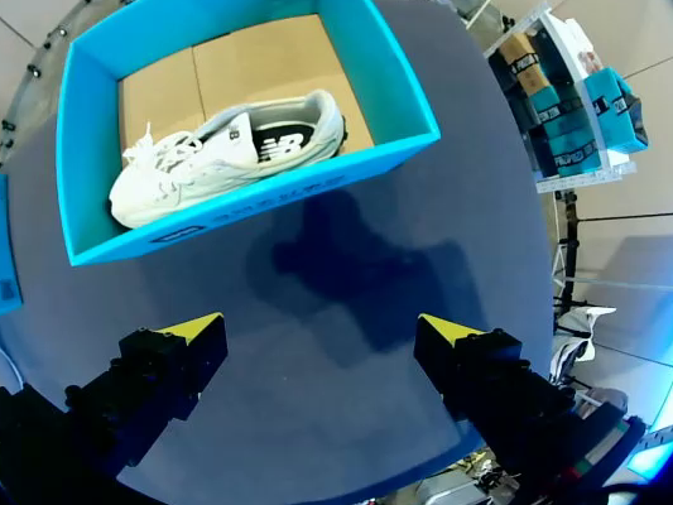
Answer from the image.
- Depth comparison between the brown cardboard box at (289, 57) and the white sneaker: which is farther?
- The brown cardboard box.
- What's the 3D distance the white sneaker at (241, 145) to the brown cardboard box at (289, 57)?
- 0.210 metres.
